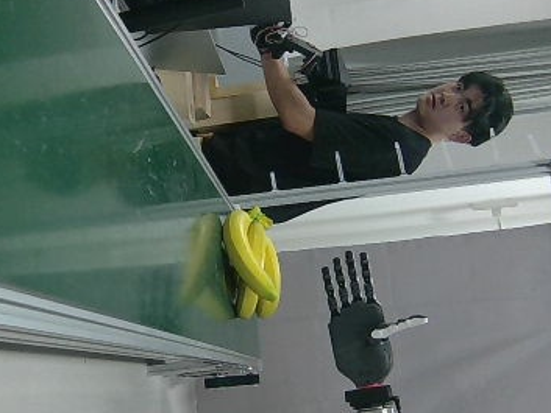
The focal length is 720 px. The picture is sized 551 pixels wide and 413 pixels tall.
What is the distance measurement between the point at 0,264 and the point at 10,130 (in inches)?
3.10

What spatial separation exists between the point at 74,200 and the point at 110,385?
2.599ft

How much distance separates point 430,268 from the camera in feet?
5.824

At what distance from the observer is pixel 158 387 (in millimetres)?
1565

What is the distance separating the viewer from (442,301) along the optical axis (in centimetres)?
175.4

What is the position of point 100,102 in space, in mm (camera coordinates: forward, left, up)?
(611, 150, 90)

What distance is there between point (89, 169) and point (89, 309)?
4.34 inches

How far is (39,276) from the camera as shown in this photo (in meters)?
0.422

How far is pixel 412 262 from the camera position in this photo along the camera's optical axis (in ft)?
5.854

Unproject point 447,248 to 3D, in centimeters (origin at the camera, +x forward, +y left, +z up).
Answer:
(178.3, -40.8, -10.2)

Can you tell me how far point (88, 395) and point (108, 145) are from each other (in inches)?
23.71

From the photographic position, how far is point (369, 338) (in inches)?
46.12

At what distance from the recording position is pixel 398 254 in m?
1.794

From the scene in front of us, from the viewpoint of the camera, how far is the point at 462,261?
5.810 feet

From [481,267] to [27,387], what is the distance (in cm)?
120.1

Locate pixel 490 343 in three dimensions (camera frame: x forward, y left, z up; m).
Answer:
(1.721, -0.495, -0.319)

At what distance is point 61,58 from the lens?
518 mm
